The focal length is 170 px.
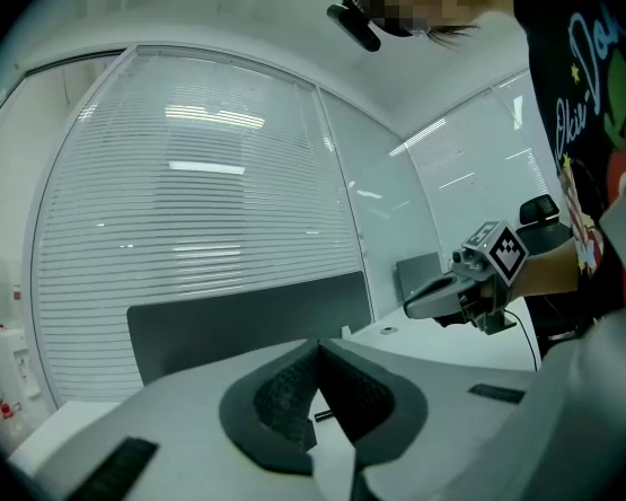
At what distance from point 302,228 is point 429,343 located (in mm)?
574

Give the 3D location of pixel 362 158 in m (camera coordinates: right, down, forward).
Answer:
(0.303, -0.574, 0.962)

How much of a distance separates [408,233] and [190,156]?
122.4 cm

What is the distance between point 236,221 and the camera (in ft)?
1.603

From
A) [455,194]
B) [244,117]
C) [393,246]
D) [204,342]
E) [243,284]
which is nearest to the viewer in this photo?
[204,342]

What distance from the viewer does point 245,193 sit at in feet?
1.714

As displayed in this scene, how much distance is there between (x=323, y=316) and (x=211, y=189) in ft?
1.759

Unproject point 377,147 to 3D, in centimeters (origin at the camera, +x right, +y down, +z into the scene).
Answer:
(48.3, -79.3, 114.0)

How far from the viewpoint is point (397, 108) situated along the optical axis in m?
1.455

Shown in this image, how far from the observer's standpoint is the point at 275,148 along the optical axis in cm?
62.8

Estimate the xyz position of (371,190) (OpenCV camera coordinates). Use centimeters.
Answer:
(33.5, -35.0, 92.0)

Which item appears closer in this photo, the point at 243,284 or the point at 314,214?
the point at 243,284

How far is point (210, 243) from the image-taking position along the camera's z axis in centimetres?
43.7

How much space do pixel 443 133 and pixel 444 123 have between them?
0.119 metres

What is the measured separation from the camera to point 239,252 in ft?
1.560

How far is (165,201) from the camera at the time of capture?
0.387 m

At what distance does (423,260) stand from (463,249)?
3.184ft

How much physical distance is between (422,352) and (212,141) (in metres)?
0.953

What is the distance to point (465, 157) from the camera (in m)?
1.145

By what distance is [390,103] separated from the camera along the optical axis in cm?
140.8

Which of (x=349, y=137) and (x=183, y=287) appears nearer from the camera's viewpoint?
(x=183, y=287)

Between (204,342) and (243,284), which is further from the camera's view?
(243,284)

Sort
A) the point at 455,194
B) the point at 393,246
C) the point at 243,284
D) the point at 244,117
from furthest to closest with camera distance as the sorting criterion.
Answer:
1. the point at 455,194
2. the point at 393,246
3. the point at 244,117
4. the point at 243,284
